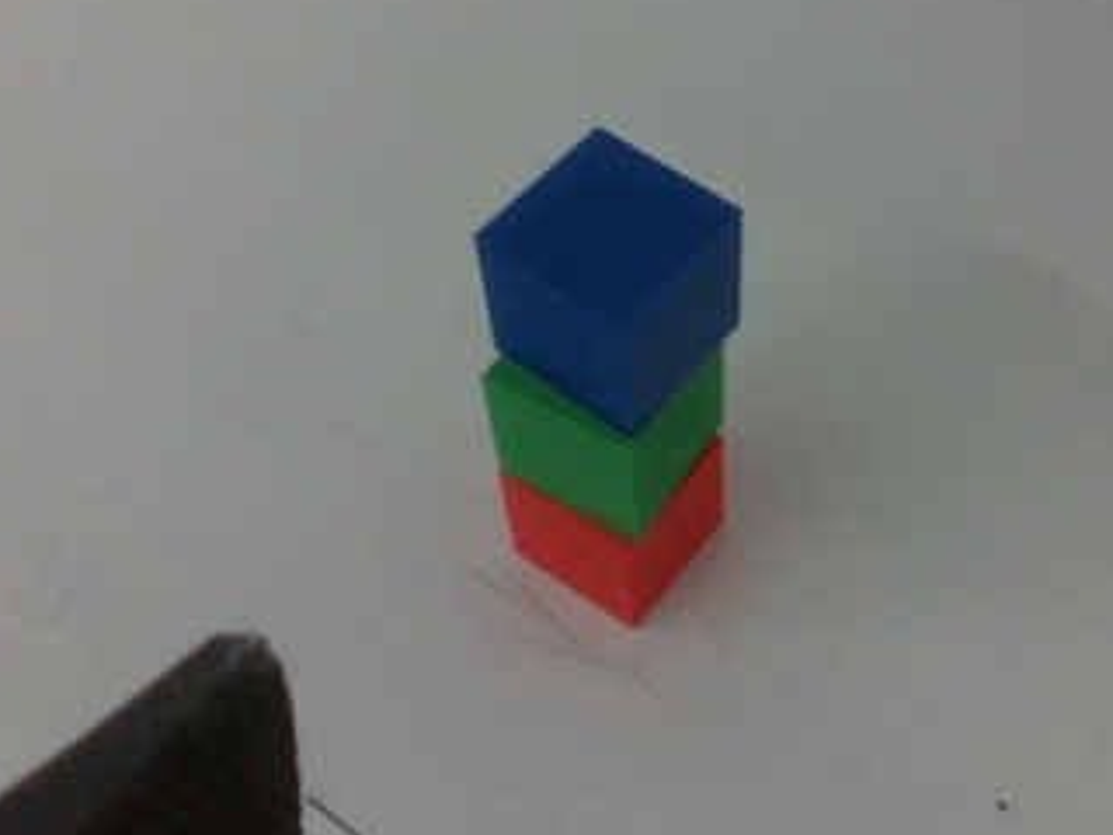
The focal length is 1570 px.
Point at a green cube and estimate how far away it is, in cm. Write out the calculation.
Position in the image: (599, 467)
Endpoints: (497, 451), (706, 444)
Apparent size = sqrt((706 - 497)^2 + (451 - 444)^2) = 209 px
Real size ≈ 6.2 cm
Distance = focal length * real size / apparent size = 1570 * 6.2 / 209 = 46.6 cm
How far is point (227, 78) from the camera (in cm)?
64.4
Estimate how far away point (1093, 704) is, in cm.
48.8
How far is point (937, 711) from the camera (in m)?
0.486
